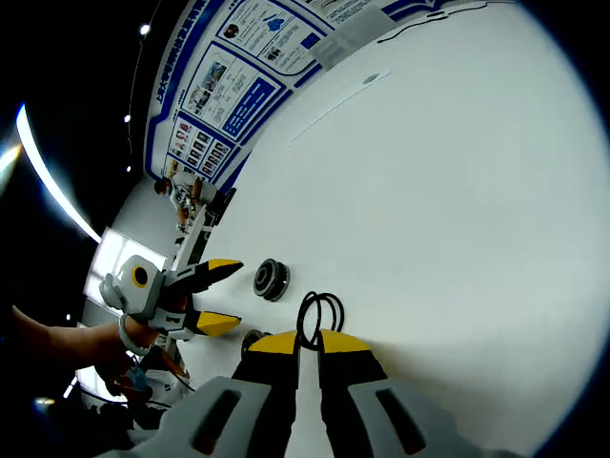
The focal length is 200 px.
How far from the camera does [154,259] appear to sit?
11.137 ft

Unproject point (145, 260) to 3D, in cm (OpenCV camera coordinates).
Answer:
(-21.2, 3.1, 19.7)

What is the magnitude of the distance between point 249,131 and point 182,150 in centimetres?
144.8

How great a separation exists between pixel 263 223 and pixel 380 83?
0.32 metres

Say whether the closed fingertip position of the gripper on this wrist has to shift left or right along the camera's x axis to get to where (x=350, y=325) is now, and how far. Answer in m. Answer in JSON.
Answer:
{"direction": "right", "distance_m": 0.023}

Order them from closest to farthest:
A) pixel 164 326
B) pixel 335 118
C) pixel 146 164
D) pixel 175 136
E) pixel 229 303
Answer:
pixel 164 326 → pixel 229 303 → pixel 335 118 → pixel 175 136 → pixel 146 164

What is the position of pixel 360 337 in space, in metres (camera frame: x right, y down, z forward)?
(0.033, 0.064, 0.113)

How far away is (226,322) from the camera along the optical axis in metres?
0.18

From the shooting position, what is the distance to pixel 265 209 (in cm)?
34.1

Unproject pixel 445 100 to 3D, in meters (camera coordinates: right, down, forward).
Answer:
(0.139, -0.138, 0.135)

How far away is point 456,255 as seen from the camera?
0.09 metres

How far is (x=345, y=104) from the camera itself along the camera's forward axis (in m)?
0.32

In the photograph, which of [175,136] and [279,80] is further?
[175,136]

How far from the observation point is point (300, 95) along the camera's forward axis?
793 millimetres

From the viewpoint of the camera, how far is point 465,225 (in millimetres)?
92

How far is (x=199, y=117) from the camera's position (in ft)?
7.19

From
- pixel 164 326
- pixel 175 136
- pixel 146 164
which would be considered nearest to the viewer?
pixel 164 326

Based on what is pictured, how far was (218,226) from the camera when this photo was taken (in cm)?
61.3

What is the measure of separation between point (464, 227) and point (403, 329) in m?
0.07

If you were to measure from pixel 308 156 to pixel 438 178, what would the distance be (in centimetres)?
23.5

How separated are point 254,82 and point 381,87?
7.278 ft

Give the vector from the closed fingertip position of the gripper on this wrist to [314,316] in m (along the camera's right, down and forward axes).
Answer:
(0.000, 0.001, 0.024)

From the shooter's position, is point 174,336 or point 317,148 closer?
point 174,336

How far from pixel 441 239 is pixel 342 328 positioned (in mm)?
86

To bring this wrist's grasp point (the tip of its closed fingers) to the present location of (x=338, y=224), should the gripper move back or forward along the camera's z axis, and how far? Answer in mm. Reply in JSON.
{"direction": "forward", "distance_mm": 54}

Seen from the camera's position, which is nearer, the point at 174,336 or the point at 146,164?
the point at 174,336

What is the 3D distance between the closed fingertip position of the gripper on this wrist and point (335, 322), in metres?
0.01
